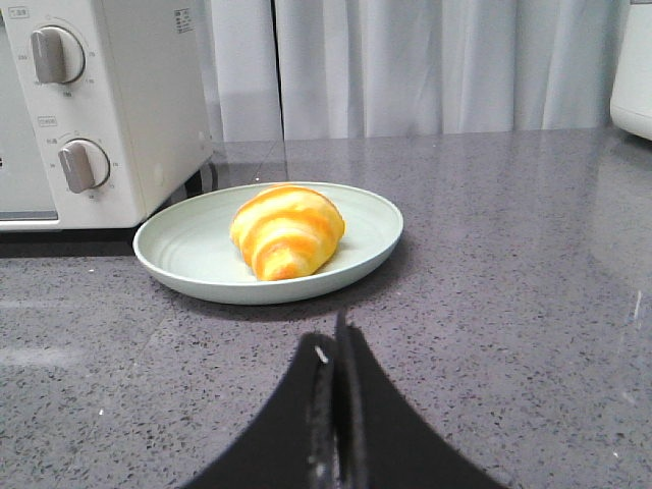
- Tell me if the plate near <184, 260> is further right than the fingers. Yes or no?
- No.
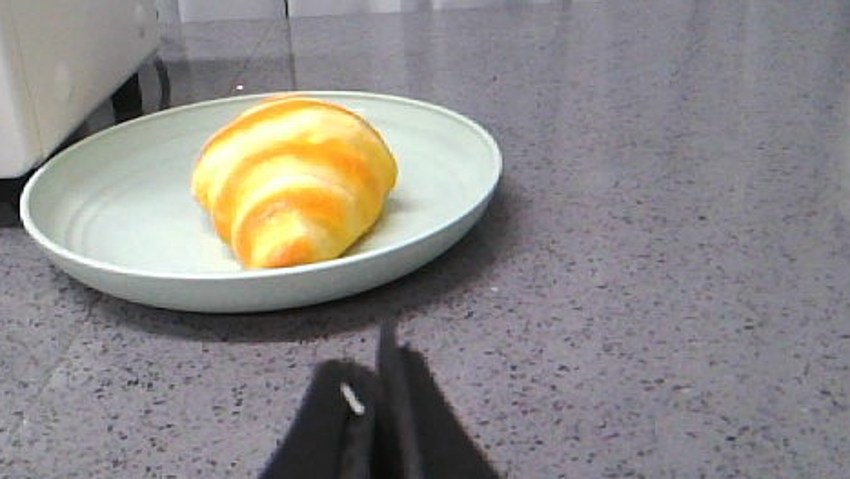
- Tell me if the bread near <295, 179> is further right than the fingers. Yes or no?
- No.
